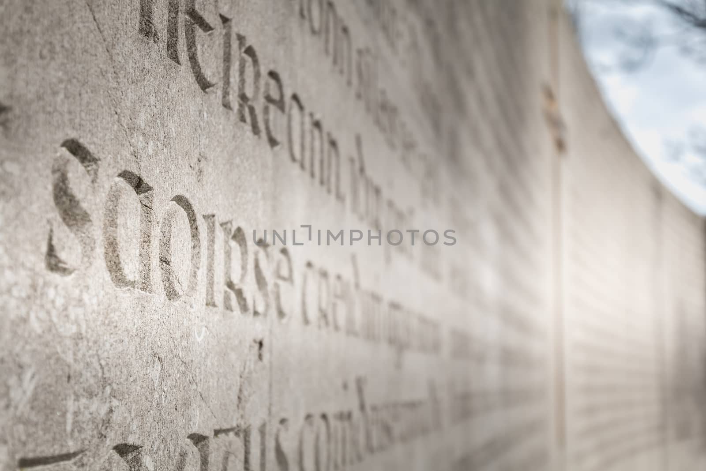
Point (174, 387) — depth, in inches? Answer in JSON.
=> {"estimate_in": 41.0}
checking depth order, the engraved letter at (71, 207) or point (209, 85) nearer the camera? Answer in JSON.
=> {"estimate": "engraved letter at (71, 207)"}
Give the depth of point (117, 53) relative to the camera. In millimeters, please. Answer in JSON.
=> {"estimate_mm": 956}
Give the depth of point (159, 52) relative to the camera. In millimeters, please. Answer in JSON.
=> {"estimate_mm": 1020}
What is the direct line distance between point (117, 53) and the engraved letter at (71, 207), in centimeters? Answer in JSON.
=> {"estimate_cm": 12.4}
